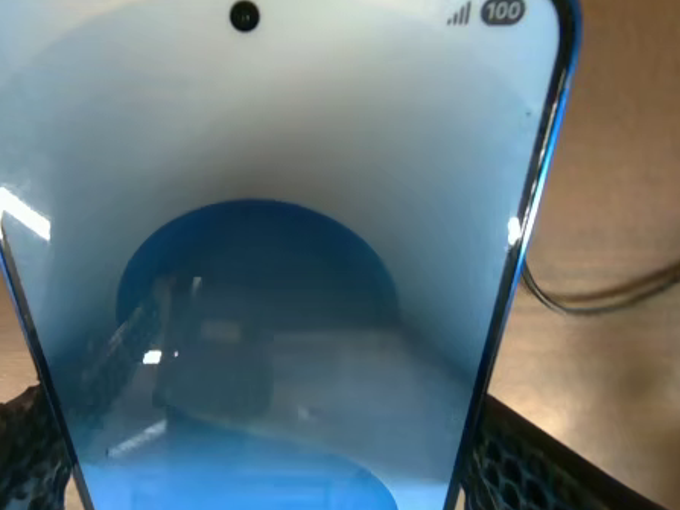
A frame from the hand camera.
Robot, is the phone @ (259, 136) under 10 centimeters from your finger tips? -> yes
